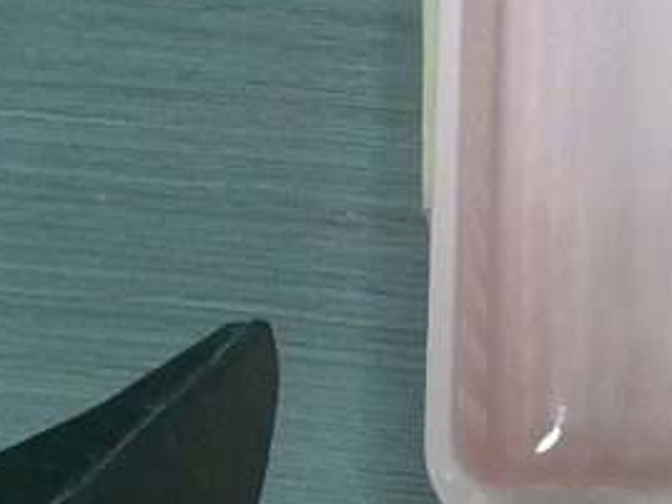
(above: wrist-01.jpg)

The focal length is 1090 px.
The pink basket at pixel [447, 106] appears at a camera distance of 23.0cm.
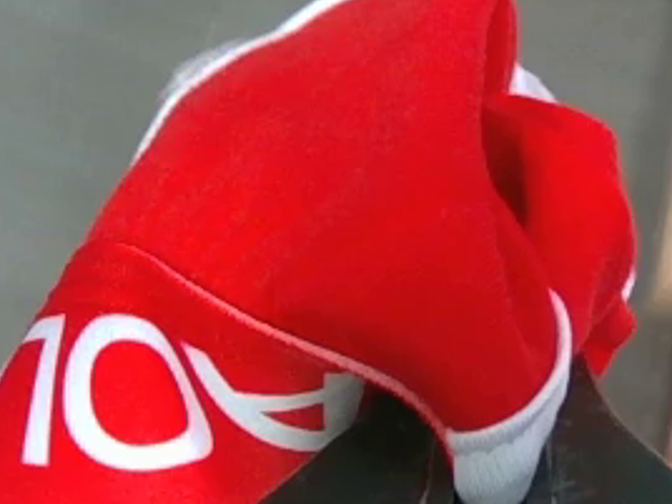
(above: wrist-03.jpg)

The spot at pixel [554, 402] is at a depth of 9.7cm.
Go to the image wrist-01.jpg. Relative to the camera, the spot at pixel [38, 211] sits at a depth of 33.7cm.
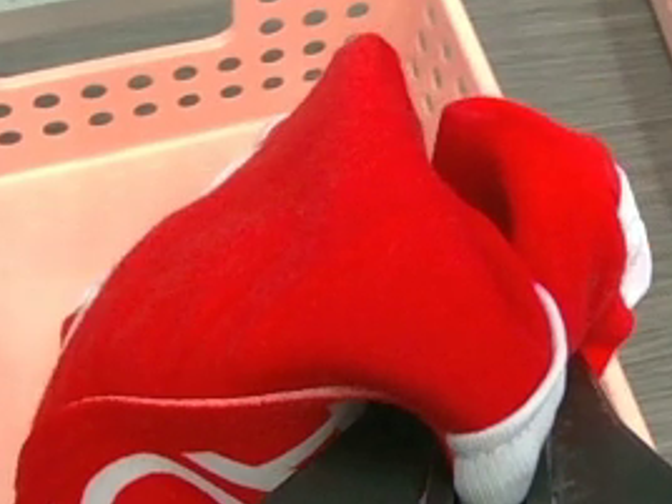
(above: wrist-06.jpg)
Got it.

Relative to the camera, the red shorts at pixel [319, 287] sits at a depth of 10.4cm.
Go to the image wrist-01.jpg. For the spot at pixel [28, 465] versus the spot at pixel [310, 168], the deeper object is the spot at pixel [310, 168].
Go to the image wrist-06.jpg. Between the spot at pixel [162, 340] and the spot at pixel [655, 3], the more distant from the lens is the spot at pixel [655, 3].
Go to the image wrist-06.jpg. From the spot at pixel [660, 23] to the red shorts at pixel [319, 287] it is 37.6cm.
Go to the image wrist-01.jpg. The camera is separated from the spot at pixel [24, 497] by 9.1cm.
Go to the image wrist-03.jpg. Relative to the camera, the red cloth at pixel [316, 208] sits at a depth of 10.9cm.
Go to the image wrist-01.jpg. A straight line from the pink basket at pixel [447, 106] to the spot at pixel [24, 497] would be 15.6cm long.
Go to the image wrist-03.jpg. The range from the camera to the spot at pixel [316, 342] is 10.5cm.
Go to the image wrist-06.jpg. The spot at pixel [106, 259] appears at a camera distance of 38.3cm.
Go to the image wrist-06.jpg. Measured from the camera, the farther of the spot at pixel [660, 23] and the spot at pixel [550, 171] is the spot at pixel [660, 23].
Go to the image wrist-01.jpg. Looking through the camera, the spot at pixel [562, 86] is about 31.6cm away.
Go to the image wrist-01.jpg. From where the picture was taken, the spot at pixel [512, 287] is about 30.1cm away.
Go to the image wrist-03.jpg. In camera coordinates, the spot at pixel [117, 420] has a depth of 12.4cm.
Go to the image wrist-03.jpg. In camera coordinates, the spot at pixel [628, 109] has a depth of 37.9cm.
